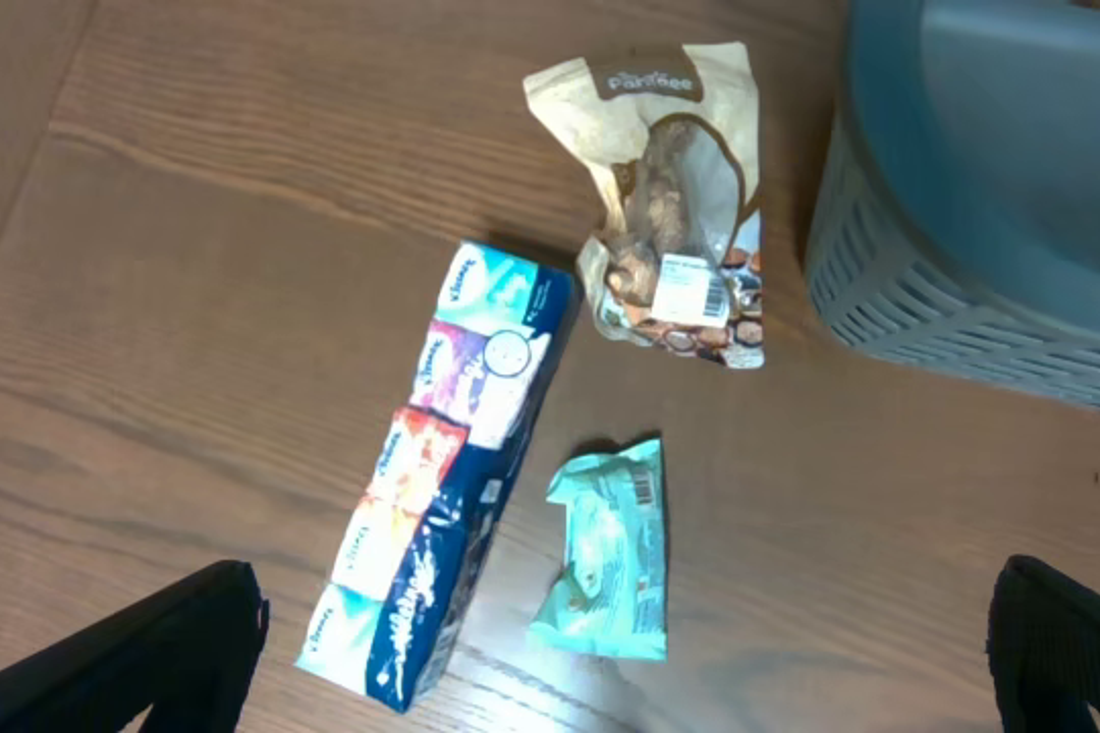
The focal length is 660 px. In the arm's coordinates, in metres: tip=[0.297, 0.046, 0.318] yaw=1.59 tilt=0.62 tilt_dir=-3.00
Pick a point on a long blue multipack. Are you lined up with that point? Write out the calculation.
Long blue multipack: pixel (414, 548)
Going straight down, the gripper lands at: (617, 503)
Error right in the image ≈ -0.112 m
Error up in the image ≈ -0.025 m
Image right, in the arm's axes = (cos(yaw), sin(yaw)) = (cos(1.59), sin(1.59)) = (-0.019, 1.000)
Image up, in the arm's axes = (-sin(yaw), cos(yaw)) = (-1.000, -0.019)
Move = error right * image right + error up * image up = -0.112 * (-0.019, 1.000) + (-0.025) * (-1.000, -0.019) = (0.027, -0.112) m
Goal = tip + move = (0.297, 0.046) + (0.027, -0.112) = (0.324, -0.066) m
Distance to move = sqrt(0.027^2 + (-0.112)^2) = 0.115 m
Lined up (within 0.02 m)? 0.115 >= 0.02, so no
